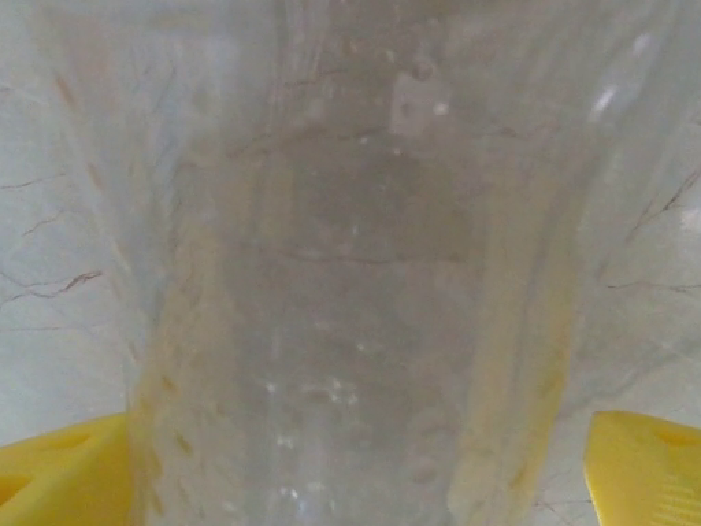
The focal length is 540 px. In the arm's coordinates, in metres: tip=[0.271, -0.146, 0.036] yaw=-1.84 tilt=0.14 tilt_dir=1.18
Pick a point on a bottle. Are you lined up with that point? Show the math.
Bottle: pixel (360, 292)
Going straight down, the gripper lands at: (375, 403)
Offset right in the image ≈ -0.004 m
Offset up in the image ≈ 0.021 m
Image right, in the arm's axes = (cos(yaw), sin(yaw)) = (cos(-1.84), sin(-1.84)) = (-0.266, -0.964)
Image up, in the arm's axes = (-sin(yaw), cos(yaw)) = (0.964, -0.266)
Move = offset right · image right + offset up · image up = -0.004 · (-0.266, -0.964) + 0.021 · (0.964, -0.266) = (0.021, -0.002) m
Goal = tip + move = (0.271, -0.146) + (0.021, -0.002) = (0.292, -0.148) m
Length of the move = √(0.021² + (-0.002)²) = 0.021 m
Lined up (within 0.02 m)? 0.021 ≥ 0.02, so no
